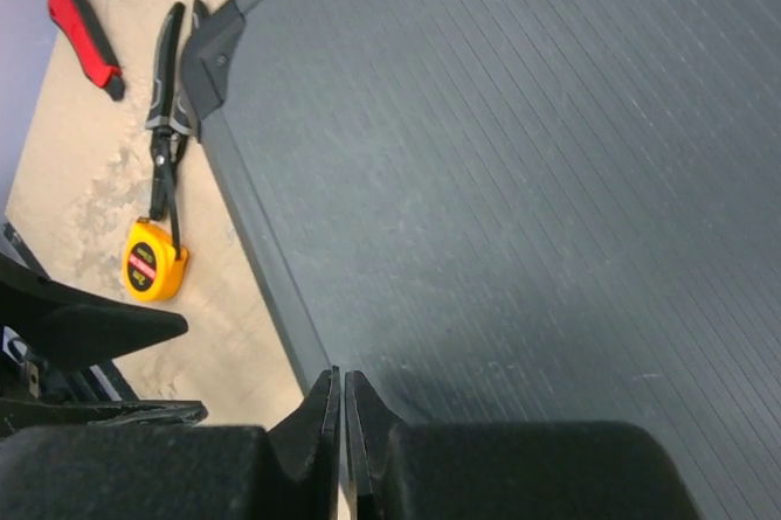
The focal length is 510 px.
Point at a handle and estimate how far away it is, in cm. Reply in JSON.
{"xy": [160, 119], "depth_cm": 41.2}
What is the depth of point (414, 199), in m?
0.16
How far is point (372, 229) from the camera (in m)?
0.17
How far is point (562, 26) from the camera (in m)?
0.15
